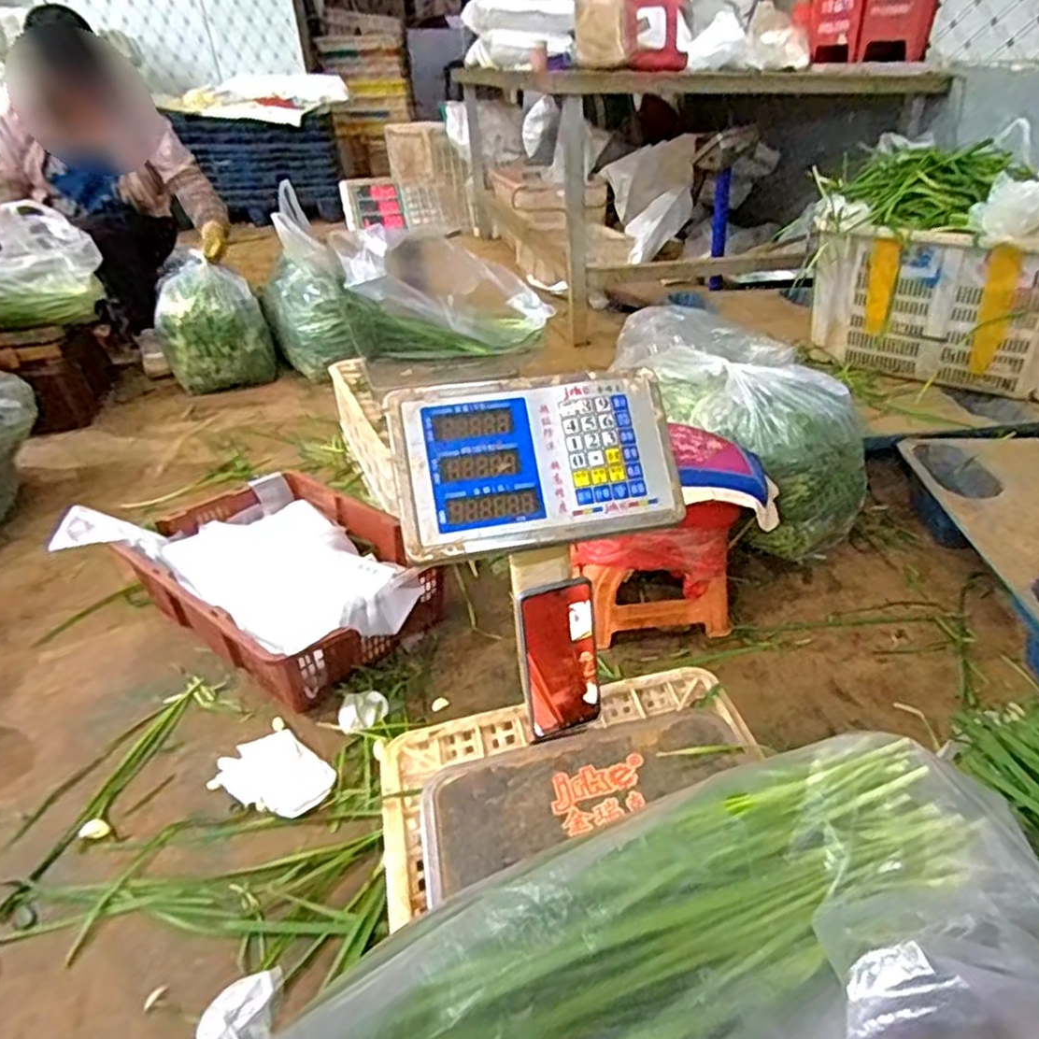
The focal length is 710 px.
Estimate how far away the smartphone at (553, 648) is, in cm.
71.4
